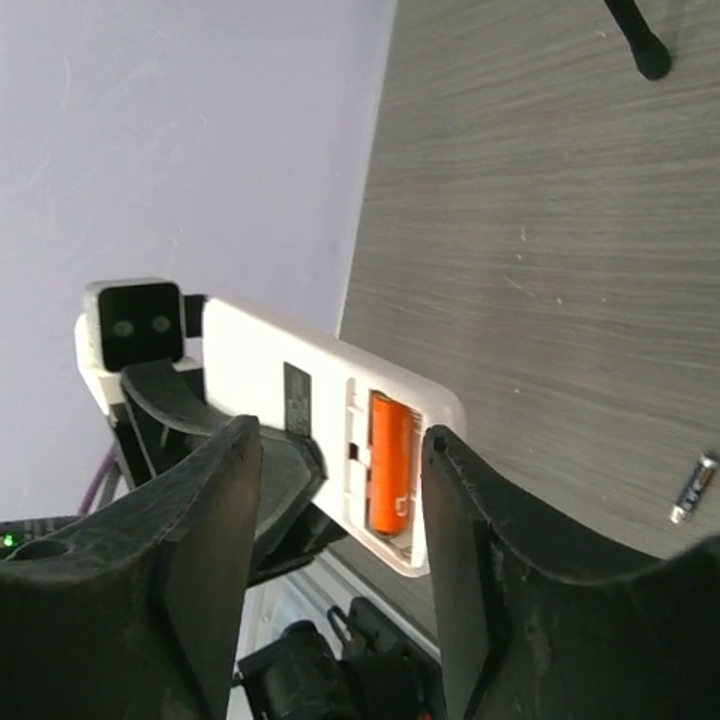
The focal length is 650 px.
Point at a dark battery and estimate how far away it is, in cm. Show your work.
Pixel: (707, 465)
Opposite edges: (676, 522), (713, 455)
Size in pixels = √((713 − 676)² + (522 − 455)²) = 77 px
True size ≈ 4.3 cm
Distance from the camera = focal length × true size / size in pixels = 650 × 4.3 / 77 = 36.3 cm
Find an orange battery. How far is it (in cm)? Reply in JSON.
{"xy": [389, 413], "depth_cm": 16.9}
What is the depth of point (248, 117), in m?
0.70
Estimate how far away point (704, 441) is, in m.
0.36
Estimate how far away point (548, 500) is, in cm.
44.6
